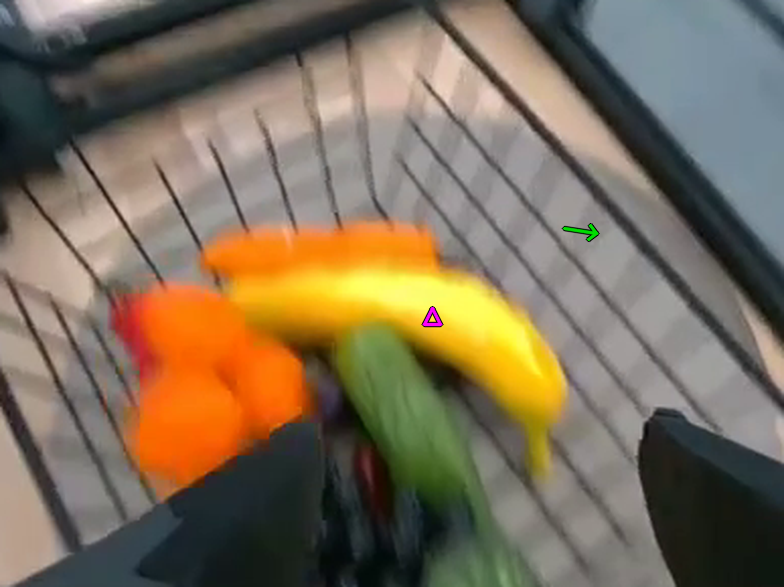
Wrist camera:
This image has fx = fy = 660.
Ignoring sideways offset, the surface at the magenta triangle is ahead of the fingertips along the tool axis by 18.2 centimetres.
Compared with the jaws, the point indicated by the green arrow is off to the right.
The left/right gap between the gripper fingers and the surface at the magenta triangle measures 1.1 centimetres left.
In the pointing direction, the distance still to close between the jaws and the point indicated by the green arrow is 30.2 centimetres.
